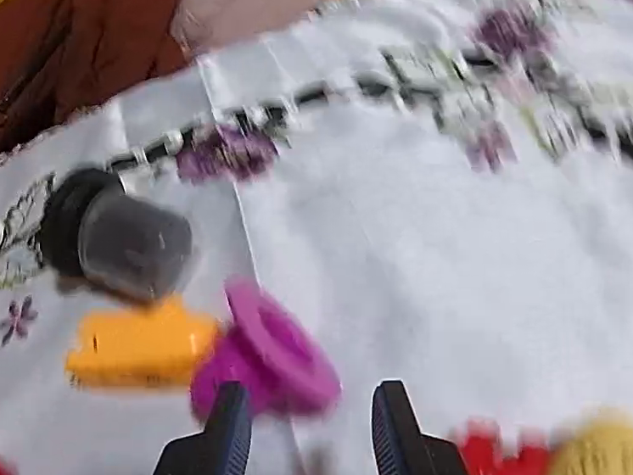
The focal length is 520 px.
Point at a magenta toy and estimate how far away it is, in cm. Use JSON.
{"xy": [281, 371], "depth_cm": 17.0}
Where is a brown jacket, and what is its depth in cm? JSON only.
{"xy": [83, 34], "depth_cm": 49.5}
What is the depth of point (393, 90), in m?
0.302
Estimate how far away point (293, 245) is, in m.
0.244
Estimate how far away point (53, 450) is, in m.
0.199
